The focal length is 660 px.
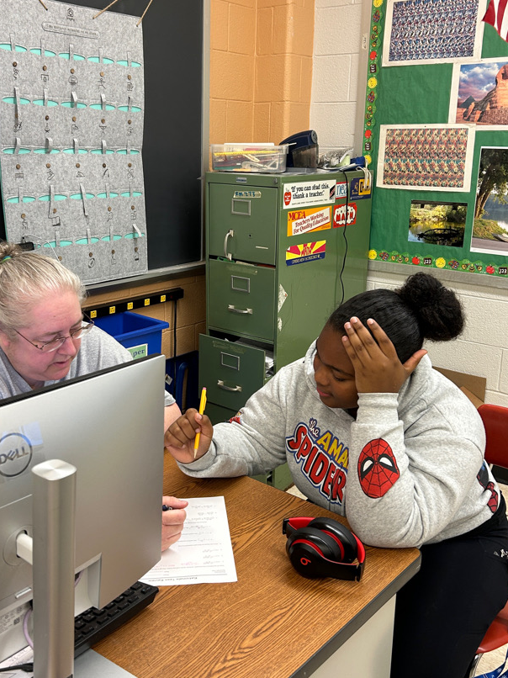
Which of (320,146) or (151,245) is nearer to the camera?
(151,245)

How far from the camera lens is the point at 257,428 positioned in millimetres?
1532

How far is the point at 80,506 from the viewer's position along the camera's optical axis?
2.58 feet

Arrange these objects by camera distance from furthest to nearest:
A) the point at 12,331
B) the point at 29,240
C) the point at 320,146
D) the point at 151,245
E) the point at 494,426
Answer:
the point at 320,146 > the point at 151,245 > the point at 29,240 > the point at 494,426 > the point at 12,331

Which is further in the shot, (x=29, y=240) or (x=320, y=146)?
(x=320, y=146)

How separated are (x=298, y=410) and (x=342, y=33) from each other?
2.47 m

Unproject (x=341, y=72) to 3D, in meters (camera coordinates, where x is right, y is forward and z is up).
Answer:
(0.44, 3.29, 1.34)

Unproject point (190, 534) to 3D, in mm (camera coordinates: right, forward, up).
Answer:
(-120, 1240, -367)

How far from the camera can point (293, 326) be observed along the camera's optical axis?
2884 millimetres

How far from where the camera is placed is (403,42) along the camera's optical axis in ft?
10.0

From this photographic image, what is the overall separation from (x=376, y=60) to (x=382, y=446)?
2504mm

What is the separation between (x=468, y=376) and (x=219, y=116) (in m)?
1.73

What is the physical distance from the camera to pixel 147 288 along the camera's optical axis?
2.98 meters

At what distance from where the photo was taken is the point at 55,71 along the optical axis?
7.68ft

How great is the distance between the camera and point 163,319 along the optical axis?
3.10m

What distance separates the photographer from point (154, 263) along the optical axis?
2.96 m

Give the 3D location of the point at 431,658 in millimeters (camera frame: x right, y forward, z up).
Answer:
(357, 1349, -642)

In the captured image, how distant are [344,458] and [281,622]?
0.42 meters

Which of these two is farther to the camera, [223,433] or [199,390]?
[199,390]

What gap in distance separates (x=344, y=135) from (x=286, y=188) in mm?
899

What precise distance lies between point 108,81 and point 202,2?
0.71 meters

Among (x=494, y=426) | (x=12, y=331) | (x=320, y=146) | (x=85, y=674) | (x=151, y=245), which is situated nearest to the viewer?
(x=85, y=674)

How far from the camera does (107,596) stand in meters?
0.89
